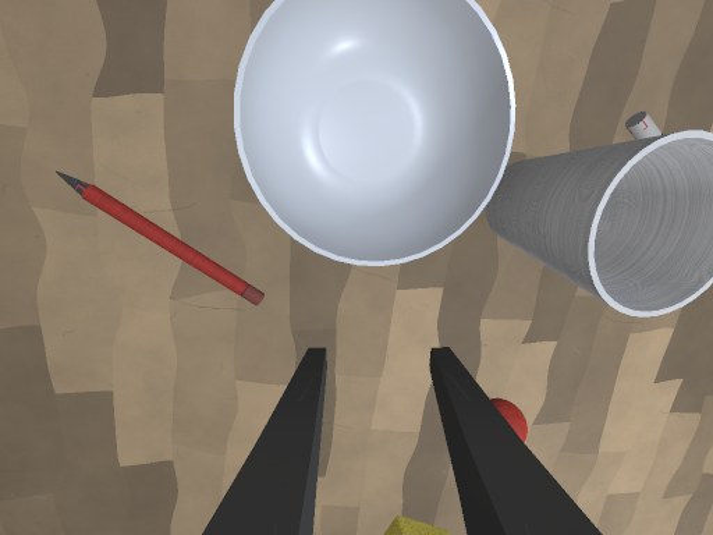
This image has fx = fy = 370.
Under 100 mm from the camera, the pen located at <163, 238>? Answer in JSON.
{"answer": false}
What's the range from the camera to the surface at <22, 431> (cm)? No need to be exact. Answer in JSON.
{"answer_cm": 26}
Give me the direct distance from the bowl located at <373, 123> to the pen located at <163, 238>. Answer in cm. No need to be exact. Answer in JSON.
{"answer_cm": 15}
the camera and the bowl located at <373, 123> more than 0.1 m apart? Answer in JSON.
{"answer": true}
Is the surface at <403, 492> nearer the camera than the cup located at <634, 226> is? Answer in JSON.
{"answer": false}
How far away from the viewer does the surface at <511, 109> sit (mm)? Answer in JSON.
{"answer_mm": 211}
